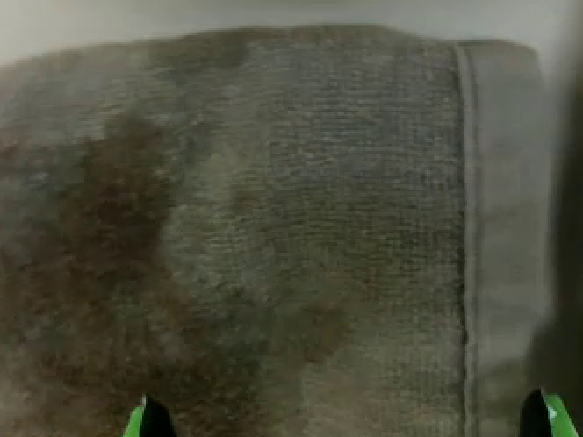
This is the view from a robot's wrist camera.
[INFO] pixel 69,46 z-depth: 5.8 inches
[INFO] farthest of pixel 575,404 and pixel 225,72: pixel 575,404
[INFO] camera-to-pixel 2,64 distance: 5.9 inches
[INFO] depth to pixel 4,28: 5.8 inches
